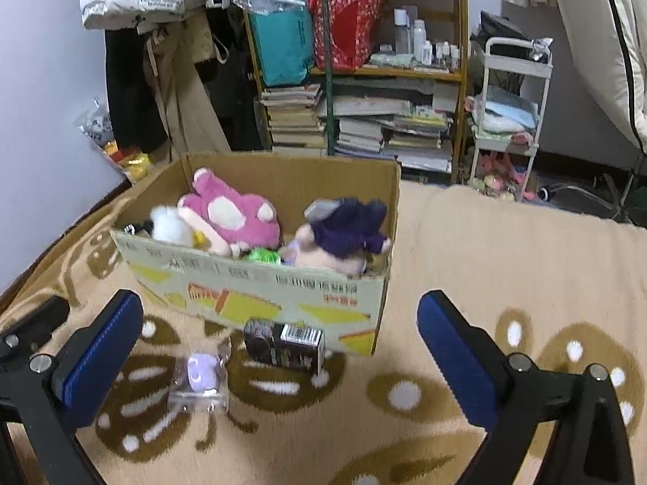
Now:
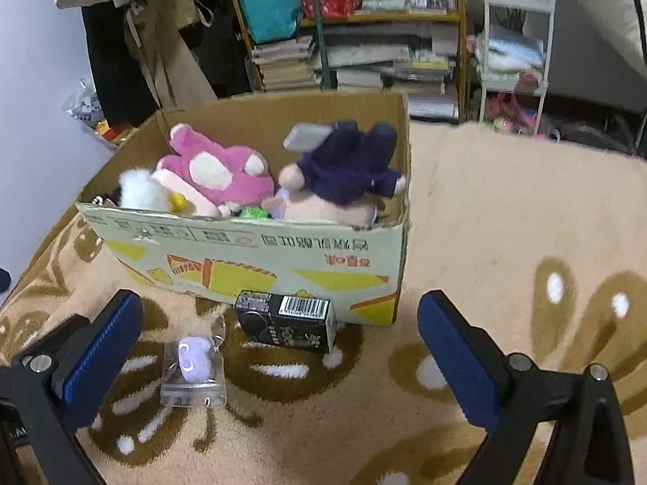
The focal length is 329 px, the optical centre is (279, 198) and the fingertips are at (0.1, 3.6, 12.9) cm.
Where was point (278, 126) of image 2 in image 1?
[289, 182]
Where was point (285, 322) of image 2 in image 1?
[284, 346]
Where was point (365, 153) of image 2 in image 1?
[362, 221]
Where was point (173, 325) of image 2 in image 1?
[183, 342]
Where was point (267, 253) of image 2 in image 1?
[278, 289]
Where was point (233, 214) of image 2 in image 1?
[243, 253]
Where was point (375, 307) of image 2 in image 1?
[359, 339]
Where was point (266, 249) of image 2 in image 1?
[277, 286]
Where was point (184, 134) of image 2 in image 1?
[206, 178]
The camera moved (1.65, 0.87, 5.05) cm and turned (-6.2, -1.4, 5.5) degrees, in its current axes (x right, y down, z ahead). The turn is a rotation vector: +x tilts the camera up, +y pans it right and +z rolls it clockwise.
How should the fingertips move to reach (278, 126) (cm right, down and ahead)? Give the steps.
Match in image 1: (289, 182)
Lens distortion: small
Without the rotation = (289, 182) rotated by (6.2, 1.4, -5.5) degrees = (294, 145)
Parallax in y = 145 - 126 = 19 px
Pixels from centre = 145 - 198 = -53 px
Depth = (focal length · move down - pixels from centre · move ahead) / parallax = (329 · 0.87 - (-53) · 5.05) / 19 = (286.23 - (-267.65)) / 19 = 553.88 / 19 = 29.2 cm
Right of the camera = (x - centre x) · depth / focal length = (278 - 279) · 29.2 / 329 = -0.1 cm
Down from the camera = (y - centre y) · depth / focal length = (126 - 198) · 29.2 / 329 = -6.4 cm
Offset = (right, down, depth) - fingertips = (-0.1, -6.4, 29.2) - (0.1, 3.6, 12.9) = (-0.2, -10.0, 16.3) cm
Between the fingers? no
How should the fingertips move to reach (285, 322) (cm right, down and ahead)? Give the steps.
Match in image 1: (284, 346)
Lens distortion: too large to triangulate
Estimated depth ≈ 20.0 cm
Right of the camera ≈ 0.4 cm
Down from the camera ≈ 7.9 cm
Offset = (right, down, depth) - fingertips = (0.4, 7.9, 20.0) - (0.1, 3.6, 12.9) = (0.3, 4.3, 7.1) cm
Between the fingers? no
